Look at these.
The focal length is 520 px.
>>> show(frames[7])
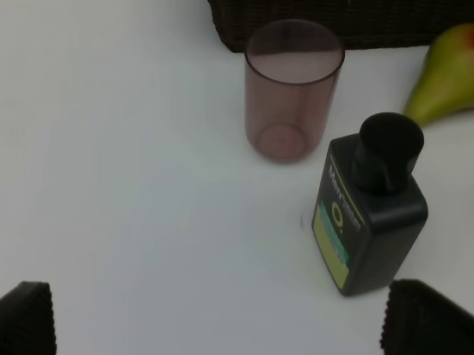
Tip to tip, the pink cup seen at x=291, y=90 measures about 0.10 metres.
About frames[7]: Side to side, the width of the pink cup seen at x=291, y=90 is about 0.06 metres.
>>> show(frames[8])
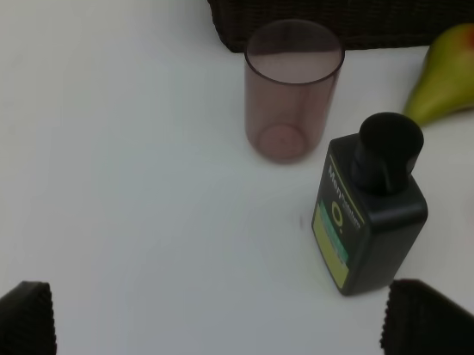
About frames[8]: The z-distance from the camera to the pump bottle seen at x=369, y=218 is 0.27 metres.
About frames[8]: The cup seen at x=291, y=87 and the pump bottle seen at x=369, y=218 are 0.11 metres apart.
